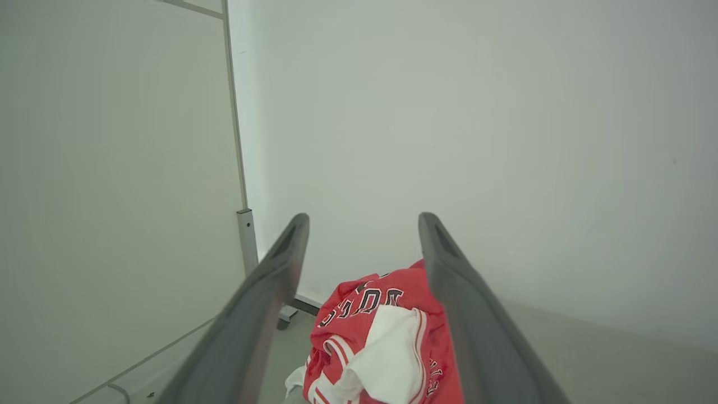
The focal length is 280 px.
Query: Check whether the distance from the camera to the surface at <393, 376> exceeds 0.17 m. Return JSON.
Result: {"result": true}
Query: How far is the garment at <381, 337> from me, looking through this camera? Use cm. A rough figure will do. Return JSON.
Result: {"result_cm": 30}
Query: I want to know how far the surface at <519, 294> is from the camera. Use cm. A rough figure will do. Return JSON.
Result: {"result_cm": 58}
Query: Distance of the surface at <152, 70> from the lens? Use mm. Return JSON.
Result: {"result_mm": 603}
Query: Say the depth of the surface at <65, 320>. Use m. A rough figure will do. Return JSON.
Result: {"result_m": 0.53}
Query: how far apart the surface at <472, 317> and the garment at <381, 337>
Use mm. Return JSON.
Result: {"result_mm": 254}
